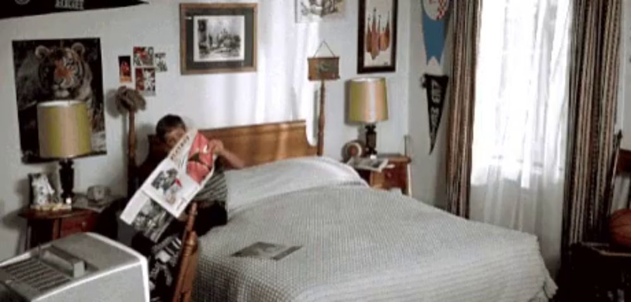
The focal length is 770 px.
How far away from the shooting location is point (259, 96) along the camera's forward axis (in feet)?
16.0

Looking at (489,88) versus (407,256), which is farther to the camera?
(489,88)

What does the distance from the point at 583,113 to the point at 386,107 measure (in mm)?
1411

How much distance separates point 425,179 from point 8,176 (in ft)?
9.47

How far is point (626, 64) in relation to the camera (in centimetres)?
413

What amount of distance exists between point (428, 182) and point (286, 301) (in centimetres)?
281

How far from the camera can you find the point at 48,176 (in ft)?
13.5

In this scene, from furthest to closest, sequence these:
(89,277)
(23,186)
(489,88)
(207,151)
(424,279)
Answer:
(489,88) > (23,186) > (424,279) > (207,151) > (89,277)

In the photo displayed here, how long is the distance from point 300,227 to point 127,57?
1427mm

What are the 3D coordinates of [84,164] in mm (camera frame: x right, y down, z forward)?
(-1277, 75, 4258)

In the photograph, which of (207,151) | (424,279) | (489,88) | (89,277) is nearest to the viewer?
(89,277)

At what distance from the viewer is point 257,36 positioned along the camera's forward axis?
4.81m

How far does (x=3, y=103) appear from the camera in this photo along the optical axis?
394cm

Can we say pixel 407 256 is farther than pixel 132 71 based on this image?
No

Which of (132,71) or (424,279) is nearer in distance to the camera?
(424,279)

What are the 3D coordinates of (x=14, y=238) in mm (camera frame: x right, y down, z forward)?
(-1612, 468, 4113)

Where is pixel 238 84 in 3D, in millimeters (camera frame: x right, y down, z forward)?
(-478, -415, 4789)

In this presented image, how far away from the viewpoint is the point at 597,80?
4.14 metres

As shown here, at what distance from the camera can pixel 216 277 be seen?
3.35 m

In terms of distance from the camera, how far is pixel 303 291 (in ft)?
9.80

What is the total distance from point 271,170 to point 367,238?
0.96m

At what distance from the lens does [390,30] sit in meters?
5.44

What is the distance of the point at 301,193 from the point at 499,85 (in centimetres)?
150
